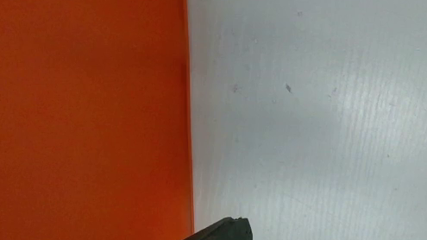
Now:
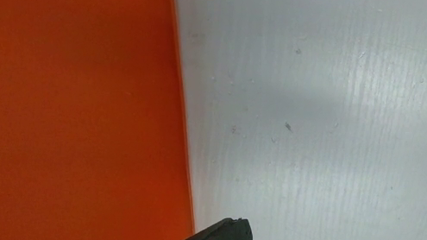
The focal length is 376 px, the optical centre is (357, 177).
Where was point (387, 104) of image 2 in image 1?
[384, 70]
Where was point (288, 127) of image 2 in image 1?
[288, 88]
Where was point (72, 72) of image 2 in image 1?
[81, 22]
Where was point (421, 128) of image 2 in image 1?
[417, 96]
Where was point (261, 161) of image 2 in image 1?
[260, 123]
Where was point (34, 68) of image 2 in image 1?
[45, 17]
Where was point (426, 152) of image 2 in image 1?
[422, 121]
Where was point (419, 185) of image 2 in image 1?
[415, 155]
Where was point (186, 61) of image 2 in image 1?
[192, 18]
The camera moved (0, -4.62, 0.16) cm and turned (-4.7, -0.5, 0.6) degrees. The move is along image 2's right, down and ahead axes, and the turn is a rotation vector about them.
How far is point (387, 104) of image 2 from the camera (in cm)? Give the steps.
Match in image 1: (384, 70)
Lens distortion: small
With the camera's turn undone = (384, 70) rotated by (4.7, 0.5, -0.6) degrees = (387, 35)
Disparity in y = 35 − 104 = -69 px
Pixels from centre = 35 − 177 = -142 px
Depth = (focal length × move down − pixels from centre × move ahead) / disparity = (376 × (-4.62) − (-142) × 0.16) / (-69) = (-1737.12 − (-22.72)) / (-69) = -1714.4 / (-69) = 24.8 cm
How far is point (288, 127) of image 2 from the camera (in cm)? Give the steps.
Match in image 1: (288, 88)
Lens distortion: small
With the camera's turn undone = (288, 88) rotated by (4.7, 0.5, -0.6) degrees = (289, 56)
Disparity in y = 56 − 127 = -71 px
Pixels from centre = 56 − 177 = -121 px
Depth = (focal length × move down − pixels from centre × move ahead) / disparity = (376 × (-4.62) − (-121) × 0.16) / (-71) = (-1737.12 − (-19.36)) / (-71) = -1717.76 / (-71) = 24.2 cm
